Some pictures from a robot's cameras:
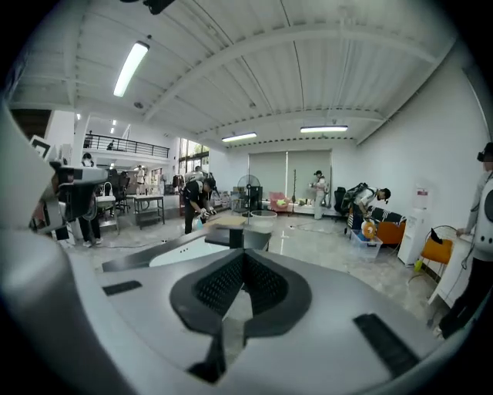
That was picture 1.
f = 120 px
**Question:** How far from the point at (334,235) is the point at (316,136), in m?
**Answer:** 3.25m

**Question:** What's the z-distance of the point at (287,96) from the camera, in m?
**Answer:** 1.83m

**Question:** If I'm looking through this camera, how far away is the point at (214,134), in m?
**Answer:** 3.42m

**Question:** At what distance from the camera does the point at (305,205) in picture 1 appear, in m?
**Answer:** 3.93m

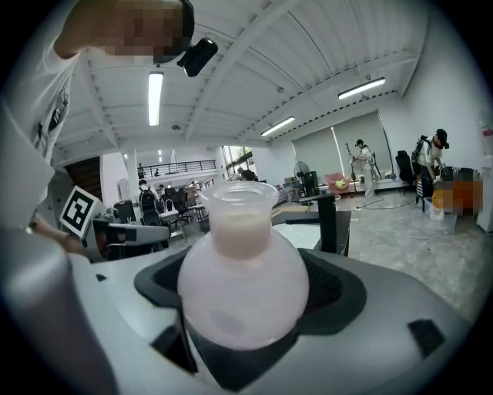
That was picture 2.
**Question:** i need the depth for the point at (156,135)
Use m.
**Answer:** 2.44m

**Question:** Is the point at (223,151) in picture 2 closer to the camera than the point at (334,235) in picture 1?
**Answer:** no

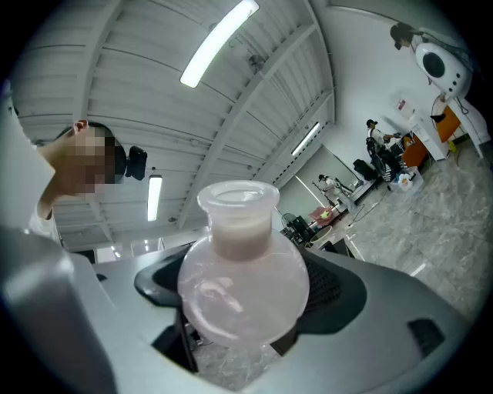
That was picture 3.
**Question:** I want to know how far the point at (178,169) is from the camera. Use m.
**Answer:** 1.89m

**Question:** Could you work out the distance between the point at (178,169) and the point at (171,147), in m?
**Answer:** 0.47m

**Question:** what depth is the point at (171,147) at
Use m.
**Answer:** 1.51m

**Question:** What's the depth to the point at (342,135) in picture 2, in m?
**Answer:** 2.97m

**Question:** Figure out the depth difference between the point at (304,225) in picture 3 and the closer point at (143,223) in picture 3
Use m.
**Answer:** 1.78m

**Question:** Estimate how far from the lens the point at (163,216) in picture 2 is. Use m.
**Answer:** 2.38m

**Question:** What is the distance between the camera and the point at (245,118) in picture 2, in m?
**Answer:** 2.88m

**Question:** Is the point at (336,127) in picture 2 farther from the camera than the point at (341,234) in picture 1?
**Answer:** yes

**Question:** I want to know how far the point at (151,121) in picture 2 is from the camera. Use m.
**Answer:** 1.54m

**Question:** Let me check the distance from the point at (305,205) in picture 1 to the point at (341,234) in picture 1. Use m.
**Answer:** 1.84m

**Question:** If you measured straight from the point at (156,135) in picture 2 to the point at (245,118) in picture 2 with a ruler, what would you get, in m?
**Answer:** 2.48m

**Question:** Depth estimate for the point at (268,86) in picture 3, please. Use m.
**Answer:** 1.51m

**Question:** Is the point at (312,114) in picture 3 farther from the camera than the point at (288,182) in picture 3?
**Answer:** no

